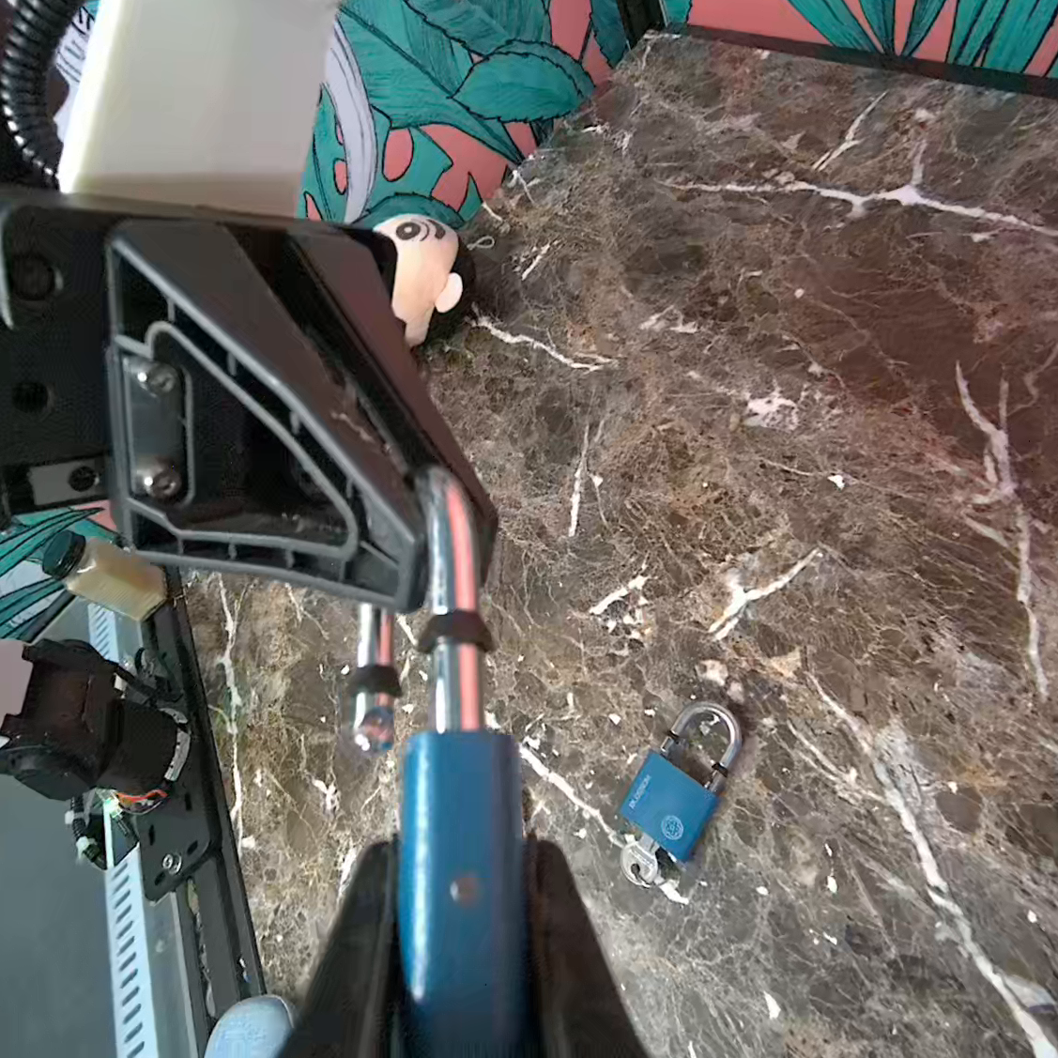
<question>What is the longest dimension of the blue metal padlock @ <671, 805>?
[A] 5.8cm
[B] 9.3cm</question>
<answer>[B]</answer>
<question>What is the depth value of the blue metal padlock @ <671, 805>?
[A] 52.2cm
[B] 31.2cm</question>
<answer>[B]</answer>
